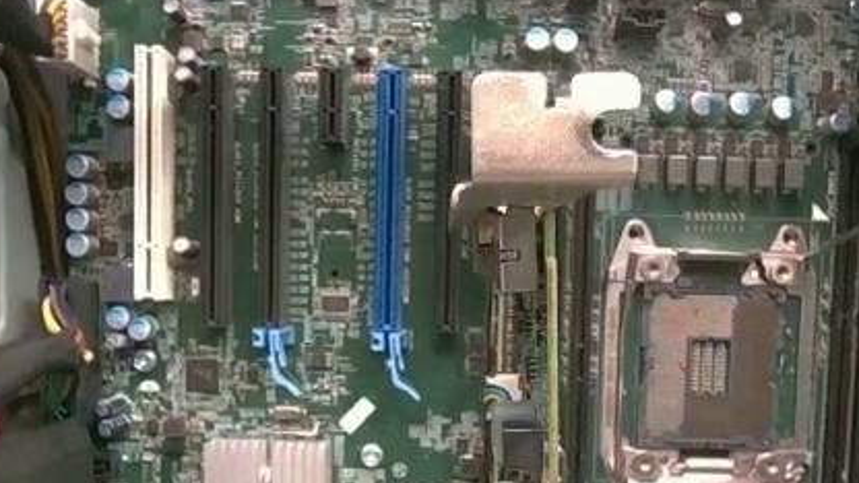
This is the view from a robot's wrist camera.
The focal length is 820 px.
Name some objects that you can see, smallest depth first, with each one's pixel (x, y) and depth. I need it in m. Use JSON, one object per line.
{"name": "white PCI slot", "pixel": [153, 65], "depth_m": 0.271}
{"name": "black memory slot", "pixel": [217, 129], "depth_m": 0.276}
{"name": "black memory slot", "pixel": [333, 102], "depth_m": 0.279}
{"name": "black memory slot", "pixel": [449, 104], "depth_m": 0.281}
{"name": "black memory slot", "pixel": [273, 192], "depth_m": 0.282}
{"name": "blue PCIe slot", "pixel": [387, 333], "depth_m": 0.283}
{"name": "metal CPU socket", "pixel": [709, 364], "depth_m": 0.293}

